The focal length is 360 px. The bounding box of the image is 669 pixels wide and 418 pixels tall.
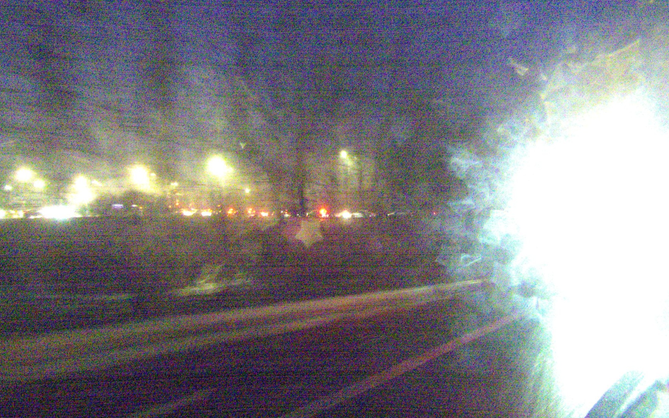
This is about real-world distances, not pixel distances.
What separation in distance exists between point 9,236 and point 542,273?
10.4m

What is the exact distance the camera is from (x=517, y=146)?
57.5ft

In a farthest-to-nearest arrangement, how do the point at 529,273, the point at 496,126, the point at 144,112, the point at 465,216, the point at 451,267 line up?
the point at 496,126 → the point at 465,216 → the point at 451,267 → the point at 529,273 → the point at 144,112

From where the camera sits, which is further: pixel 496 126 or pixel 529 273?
pixel 496 126

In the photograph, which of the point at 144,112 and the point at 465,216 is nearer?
the point at 144,112

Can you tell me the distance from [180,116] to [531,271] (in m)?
8.41

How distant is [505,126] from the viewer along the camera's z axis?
16889 millimetres

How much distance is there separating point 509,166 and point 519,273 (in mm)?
10194

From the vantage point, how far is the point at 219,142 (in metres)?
13.6

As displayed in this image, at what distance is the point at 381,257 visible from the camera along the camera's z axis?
29.8 feet

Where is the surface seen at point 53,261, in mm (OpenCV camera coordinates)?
(-8236, 1477, 10526)

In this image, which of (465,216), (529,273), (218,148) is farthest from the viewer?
(465,216)

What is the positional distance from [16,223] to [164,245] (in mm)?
3793

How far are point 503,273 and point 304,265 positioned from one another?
4773mm

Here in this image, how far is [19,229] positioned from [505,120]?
18794 millimetres

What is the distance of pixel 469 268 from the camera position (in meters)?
9.28

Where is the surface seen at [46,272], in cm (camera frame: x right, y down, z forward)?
(-894, 191, 1116)

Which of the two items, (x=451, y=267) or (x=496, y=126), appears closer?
(x=451, y=267)

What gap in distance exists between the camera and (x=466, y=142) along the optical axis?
1349 centimetres

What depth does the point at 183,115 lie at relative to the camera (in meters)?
7.39

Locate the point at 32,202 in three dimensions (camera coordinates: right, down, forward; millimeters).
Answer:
(-4989, -96, 5938)

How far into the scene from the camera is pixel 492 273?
28.8 feet

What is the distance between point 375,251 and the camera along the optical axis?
1033cm
